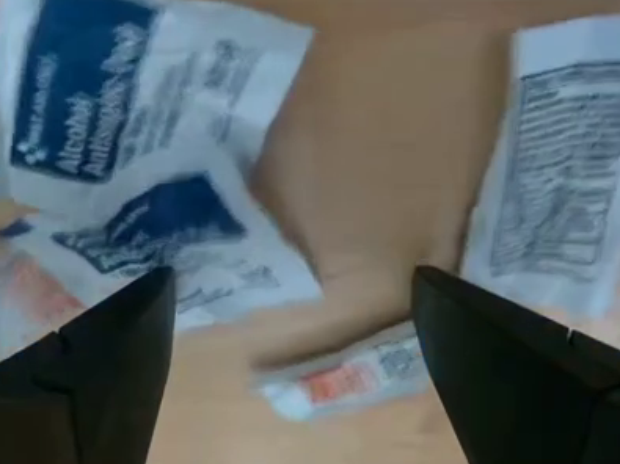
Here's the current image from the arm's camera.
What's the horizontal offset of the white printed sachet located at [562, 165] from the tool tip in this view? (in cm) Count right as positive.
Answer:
+4.8
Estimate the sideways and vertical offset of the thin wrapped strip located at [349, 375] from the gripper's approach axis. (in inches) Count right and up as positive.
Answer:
[+0.6, -1.2]
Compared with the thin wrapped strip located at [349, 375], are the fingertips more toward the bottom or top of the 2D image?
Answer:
top
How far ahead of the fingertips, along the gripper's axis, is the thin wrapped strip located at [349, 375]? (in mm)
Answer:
6
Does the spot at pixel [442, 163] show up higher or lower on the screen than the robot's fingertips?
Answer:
higher
